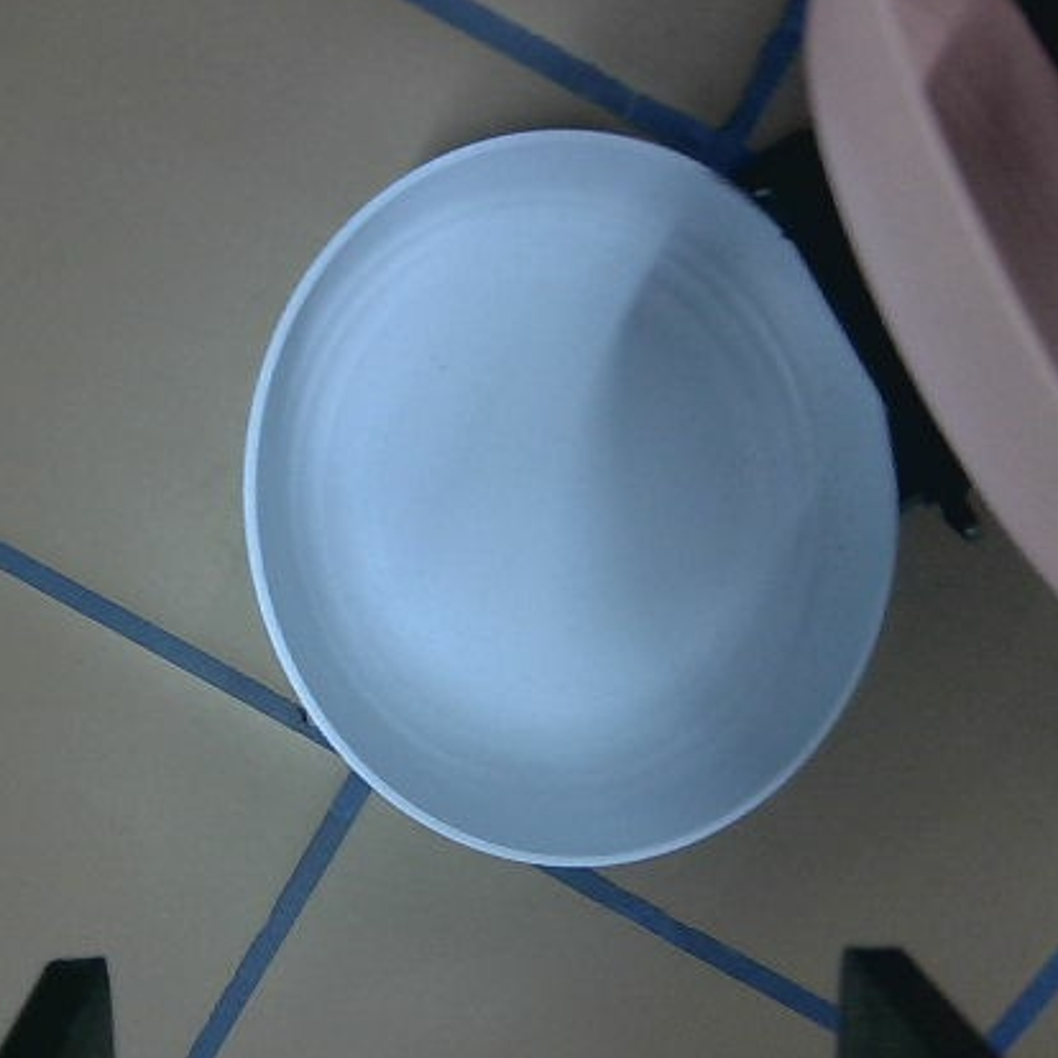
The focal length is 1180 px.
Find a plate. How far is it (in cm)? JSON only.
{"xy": [568, 486], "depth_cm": 37.1}
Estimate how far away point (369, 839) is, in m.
0.437
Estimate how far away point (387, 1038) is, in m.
0.457
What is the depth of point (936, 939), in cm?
41.7
